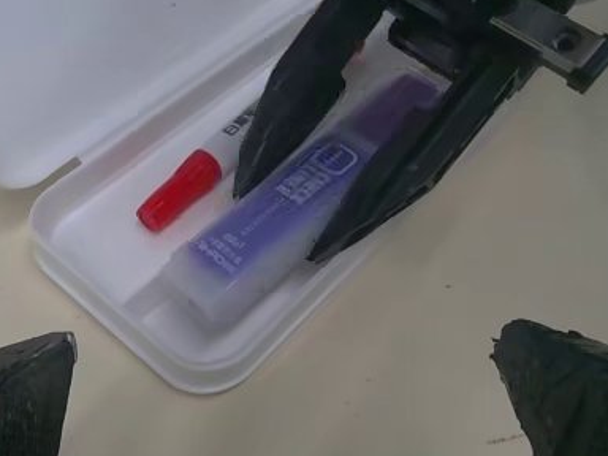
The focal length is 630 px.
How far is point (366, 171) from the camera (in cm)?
18.2
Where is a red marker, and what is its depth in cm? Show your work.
Location: (181, 190)
Edges: (189, 155), (216, 182)
Size in the image = √((216 − 189)² + (182 − 155)²) = 38 px
Real size ≈ 1.3 cm
Depth = focal length × real size / size in the image = 630 × 1.3 / 38 = 21.6 cm
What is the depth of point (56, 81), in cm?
20.2
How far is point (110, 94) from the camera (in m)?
0.219
